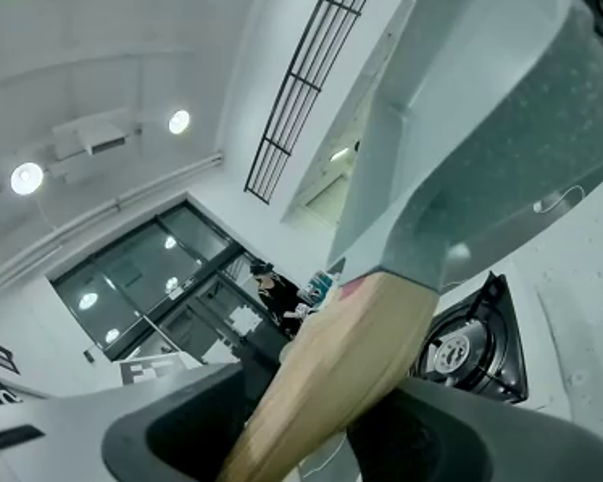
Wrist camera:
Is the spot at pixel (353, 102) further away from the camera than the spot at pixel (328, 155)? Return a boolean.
False
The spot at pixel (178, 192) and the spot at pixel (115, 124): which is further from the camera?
spot at pixel (178, 192)
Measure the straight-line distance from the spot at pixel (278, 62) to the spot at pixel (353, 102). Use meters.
1.8
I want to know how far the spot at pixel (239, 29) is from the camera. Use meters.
4.4
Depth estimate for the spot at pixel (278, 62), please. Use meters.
4.4
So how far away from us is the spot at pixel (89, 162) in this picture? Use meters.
3.8
